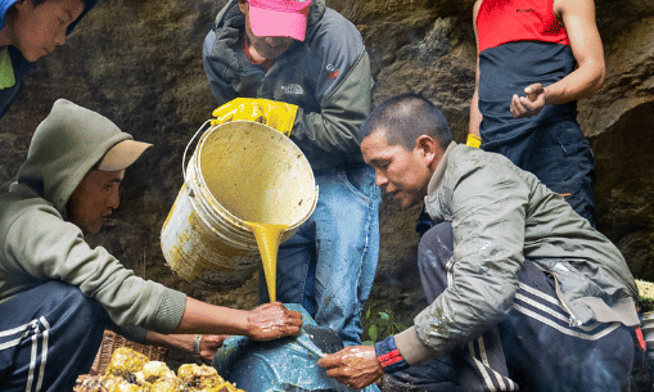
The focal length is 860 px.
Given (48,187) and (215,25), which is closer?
(48,187)

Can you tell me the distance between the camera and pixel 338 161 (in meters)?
3.36

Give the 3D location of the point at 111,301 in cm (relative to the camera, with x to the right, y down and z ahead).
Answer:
(-64, 31, 255)

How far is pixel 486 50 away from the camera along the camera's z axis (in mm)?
3480

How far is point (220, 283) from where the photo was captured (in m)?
3.11

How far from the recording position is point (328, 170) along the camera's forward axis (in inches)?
133

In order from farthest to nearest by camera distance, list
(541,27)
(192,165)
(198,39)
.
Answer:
(198,39) → (541,27) → (192,165)

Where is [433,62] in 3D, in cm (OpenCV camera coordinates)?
(52, -65, 418)

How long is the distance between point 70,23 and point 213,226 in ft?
2.83

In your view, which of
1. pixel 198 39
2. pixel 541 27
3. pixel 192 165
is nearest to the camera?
pixel 192 165

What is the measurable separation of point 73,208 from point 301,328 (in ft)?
3.00

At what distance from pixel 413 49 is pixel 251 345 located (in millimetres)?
1958

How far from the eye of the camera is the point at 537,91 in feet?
10.1

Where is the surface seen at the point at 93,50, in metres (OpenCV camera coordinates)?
(-1.09, -0.68, 4.02)

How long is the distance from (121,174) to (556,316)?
156cm

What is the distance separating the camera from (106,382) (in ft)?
8.24

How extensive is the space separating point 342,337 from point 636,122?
6.33 feet

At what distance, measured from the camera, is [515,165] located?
3256 millimetres

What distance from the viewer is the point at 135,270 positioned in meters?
4.54

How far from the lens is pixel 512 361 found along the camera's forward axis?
2809 mm

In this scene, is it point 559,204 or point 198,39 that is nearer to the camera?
point 559,204

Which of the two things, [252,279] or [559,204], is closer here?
[559,204]

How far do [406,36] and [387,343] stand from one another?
6.32 feet
